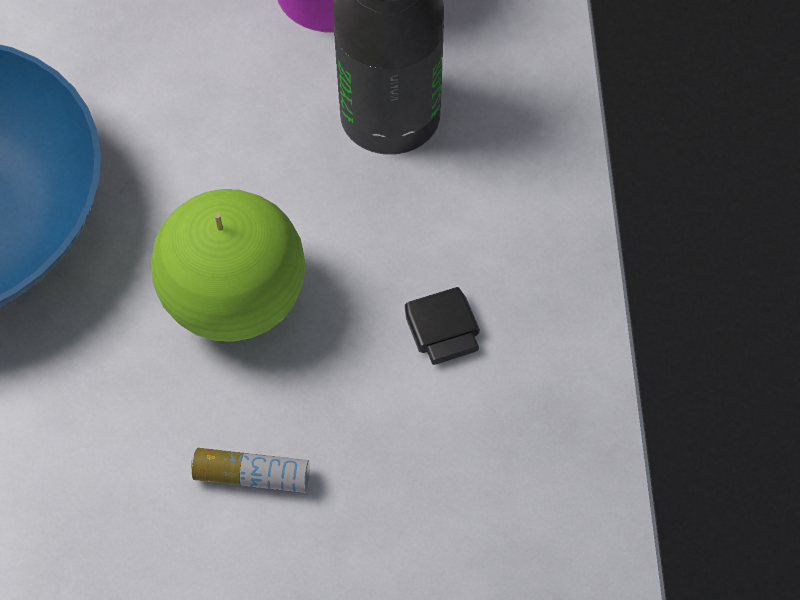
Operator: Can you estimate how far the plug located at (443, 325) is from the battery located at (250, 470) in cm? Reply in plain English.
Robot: Straight-line distance, the battery located at (250, 470) to the plug located at (443, 325): 11.2cm.
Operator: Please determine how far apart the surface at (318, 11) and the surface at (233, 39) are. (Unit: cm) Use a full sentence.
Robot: The real-world distance between the surface at (318, 11) and the surface at (233, 39) is approximately 5.0cm.
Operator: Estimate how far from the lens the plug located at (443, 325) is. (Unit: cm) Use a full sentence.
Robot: The plug located at (443, 325) appears at a camera distance of 63.9cm.
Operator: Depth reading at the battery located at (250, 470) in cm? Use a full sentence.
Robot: The depth at the battery located at (250, 470) is 59.9cm.
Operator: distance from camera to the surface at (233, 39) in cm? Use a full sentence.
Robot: In this image, the depth of the surface at (233, 39) is roughly 73.1cm.
